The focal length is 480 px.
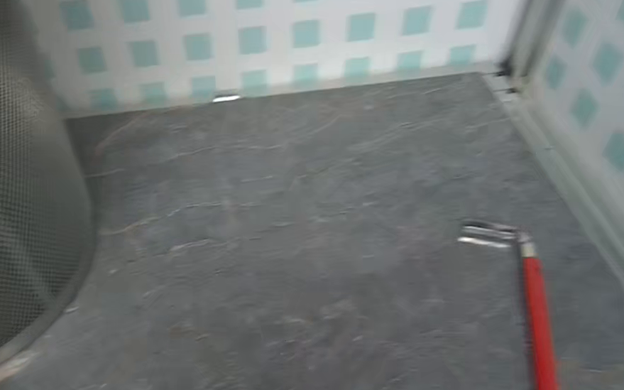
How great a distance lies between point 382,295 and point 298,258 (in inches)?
2.78

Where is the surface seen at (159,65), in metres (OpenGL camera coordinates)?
(-0.176, 0.139, -0.527)

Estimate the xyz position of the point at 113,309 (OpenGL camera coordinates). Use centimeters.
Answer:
(-15.7, -8.4, -35.3)

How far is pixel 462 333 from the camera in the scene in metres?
0.359

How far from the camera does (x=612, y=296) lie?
15.33 inches

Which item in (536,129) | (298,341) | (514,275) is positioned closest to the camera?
(298,341)

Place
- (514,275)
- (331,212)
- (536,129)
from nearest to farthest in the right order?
1. (514,275)
2. (331,212)
3. (536,129)

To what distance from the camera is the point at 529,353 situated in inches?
13.89

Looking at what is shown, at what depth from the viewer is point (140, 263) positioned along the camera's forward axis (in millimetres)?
384

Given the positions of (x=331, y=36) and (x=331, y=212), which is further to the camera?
(x=331, y=36)

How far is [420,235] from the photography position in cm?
41.8

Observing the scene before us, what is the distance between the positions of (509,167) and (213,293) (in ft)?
0.964

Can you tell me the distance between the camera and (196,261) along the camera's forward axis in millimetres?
388

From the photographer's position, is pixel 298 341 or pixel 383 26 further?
pixel 383 26

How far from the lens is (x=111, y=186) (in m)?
0.440

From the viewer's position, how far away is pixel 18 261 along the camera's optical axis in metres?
0.288

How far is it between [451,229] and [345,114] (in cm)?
16.6

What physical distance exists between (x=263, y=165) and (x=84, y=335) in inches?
8.68

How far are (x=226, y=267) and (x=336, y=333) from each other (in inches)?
4.01

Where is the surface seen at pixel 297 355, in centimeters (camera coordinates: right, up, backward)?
(-1.3, -10.6, -34.0)

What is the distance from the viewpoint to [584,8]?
0.512m

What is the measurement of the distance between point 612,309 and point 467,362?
11.7cm

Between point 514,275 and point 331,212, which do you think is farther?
point 331,212
